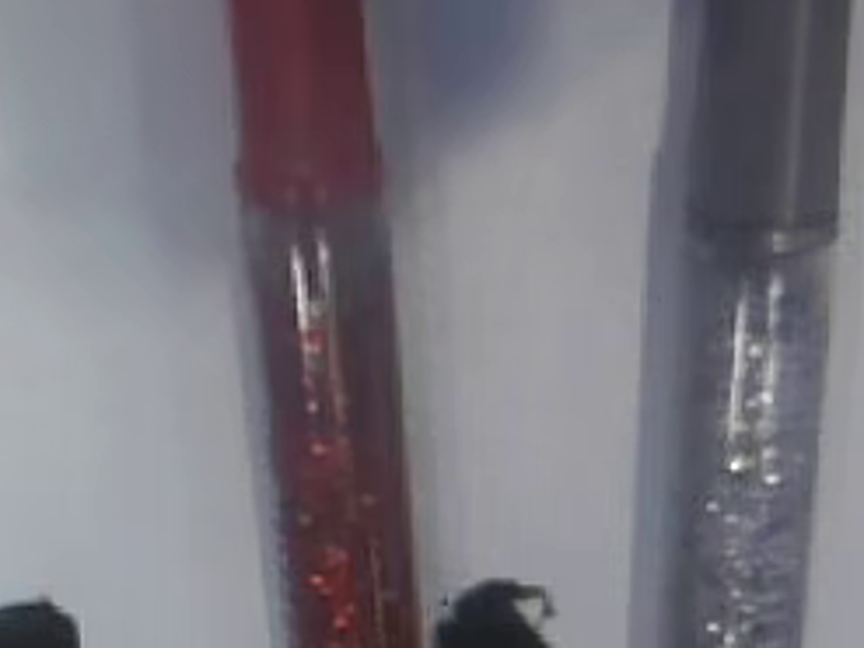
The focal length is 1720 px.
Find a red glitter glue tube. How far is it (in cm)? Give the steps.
Pixel: (313, 201)
Opposite edges: (269, 423), (401, 410)
Size in the image = sqrt((401 - 269)^2 + (423 - 410)^2) = 133 px
Real size: about 1.3 cm
Depth = focal length * real size / size in the image = 1720 * 1.3 / 133 = 16.8 cm
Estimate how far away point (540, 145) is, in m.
0.168
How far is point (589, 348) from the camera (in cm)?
17.6
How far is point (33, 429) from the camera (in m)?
0.177
